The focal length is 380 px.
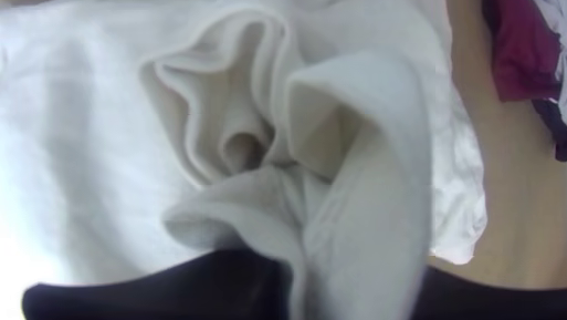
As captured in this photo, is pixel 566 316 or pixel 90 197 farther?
pixel 90 197

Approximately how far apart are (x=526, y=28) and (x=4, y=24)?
46.6 cm

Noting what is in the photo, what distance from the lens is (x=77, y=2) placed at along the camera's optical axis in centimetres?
16.0

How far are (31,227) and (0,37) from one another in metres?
0.095

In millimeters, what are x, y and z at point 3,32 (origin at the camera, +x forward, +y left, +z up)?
(146, 142, 61)

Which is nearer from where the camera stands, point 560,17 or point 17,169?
point 17,169

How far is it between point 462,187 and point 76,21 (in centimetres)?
23.6

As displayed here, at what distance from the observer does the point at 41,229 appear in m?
0.156

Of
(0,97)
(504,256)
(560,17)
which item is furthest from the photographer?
(504,256)

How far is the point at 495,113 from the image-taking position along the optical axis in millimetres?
394

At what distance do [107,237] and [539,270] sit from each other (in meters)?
0.608

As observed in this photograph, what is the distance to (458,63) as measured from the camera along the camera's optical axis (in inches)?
13.92

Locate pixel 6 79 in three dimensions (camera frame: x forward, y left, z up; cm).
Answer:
(14.8, 13.7, 3.7)

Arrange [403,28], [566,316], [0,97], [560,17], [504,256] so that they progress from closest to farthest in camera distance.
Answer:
1. [566,316]
2. [0,97]
3. [403,28]
4. [560,17]
5. [504,256]

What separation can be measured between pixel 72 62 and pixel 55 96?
0.018 meters

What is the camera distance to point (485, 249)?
39.1 centimetres

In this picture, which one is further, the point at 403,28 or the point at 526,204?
the point at 526,204

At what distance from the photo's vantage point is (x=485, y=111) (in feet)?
1.252

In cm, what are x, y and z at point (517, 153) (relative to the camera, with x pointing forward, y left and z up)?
(42.6, -30.2, 0.5)

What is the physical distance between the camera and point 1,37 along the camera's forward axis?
0.476 ft

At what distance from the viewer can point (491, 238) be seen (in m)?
0.397

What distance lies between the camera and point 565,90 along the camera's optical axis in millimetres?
377

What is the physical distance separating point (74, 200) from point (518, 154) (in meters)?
0.485
